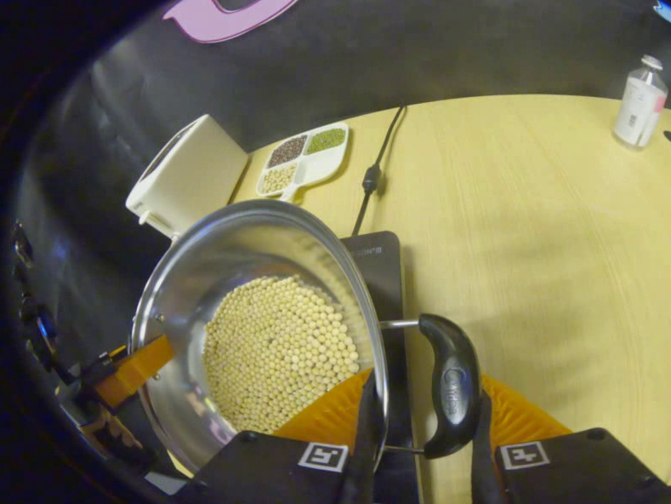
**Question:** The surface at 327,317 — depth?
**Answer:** Looks like 21.7 centimeters.

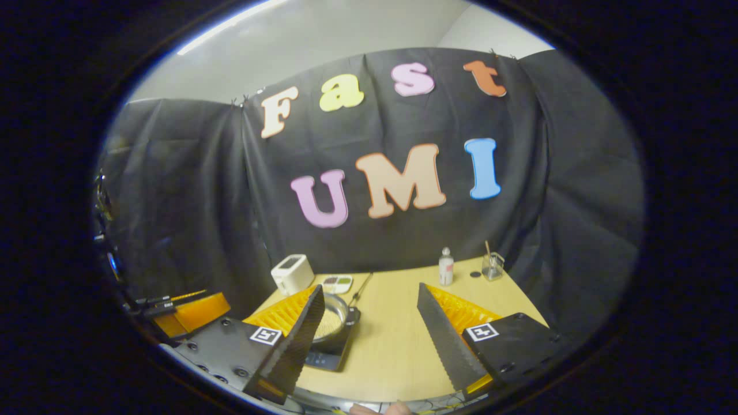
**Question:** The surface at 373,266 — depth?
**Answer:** Looks like 94.8 centimeters.

